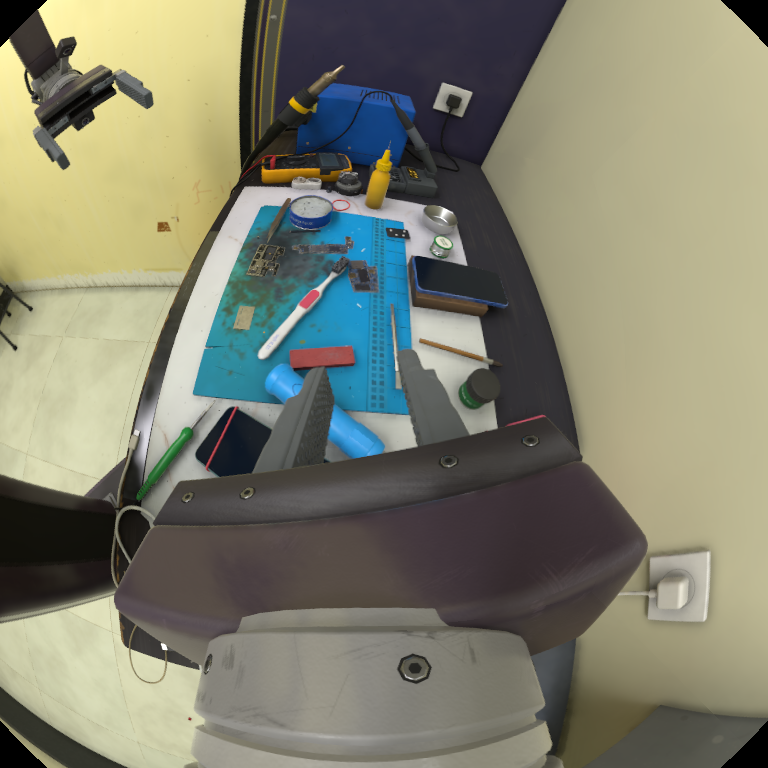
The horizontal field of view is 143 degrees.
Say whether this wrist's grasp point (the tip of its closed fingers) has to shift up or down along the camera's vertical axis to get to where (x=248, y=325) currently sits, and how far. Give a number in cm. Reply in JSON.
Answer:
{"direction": "up", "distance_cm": 6.5}

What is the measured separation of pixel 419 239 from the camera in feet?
1.578

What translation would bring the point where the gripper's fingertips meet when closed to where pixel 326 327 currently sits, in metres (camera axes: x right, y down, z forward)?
(-0.058, -0.064, 0.177)

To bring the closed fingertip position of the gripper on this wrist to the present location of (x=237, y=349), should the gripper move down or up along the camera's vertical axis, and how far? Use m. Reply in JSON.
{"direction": "up", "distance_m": 0.035}

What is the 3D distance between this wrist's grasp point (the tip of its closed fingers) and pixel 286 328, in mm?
195

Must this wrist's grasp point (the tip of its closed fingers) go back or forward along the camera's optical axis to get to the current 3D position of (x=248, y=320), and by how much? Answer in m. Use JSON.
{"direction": "forward", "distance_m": 0.155}

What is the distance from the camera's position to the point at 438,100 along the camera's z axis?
0.549 m

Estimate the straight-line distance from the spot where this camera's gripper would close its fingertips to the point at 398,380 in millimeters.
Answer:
166

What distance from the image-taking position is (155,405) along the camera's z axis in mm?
277

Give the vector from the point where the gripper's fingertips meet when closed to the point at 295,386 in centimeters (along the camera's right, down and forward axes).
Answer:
(-7.3, 0.7, 10.3)

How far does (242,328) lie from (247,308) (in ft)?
0.099

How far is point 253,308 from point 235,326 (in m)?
0.033

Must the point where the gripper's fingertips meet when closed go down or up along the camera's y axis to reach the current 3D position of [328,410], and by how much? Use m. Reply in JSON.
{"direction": "down", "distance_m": 0.019}

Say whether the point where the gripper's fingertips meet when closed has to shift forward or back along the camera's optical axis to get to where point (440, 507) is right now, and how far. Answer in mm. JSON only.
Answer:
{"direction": "back", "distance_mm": 130}

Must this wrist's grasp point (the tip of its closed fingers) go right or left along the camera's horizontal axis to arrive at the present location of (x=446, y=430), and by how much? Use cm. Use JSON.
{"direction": "right", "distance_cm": 3.2}

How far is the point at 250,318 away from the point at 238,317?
0.016m

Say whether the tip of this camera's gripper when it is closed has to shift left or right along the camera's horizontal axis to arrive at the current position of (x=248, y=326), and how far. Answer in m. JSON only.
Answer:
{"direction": "left", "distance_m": 0.149}

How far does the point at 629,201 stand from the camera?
0.286 metres

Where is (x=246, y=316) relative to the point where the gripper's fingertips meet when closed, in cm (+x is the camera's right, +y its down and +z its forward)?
(-15.5, -7.8, 15.7)

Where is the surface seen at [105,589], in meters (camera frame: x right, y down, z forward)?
(-0.560, 0.413, 0.333)
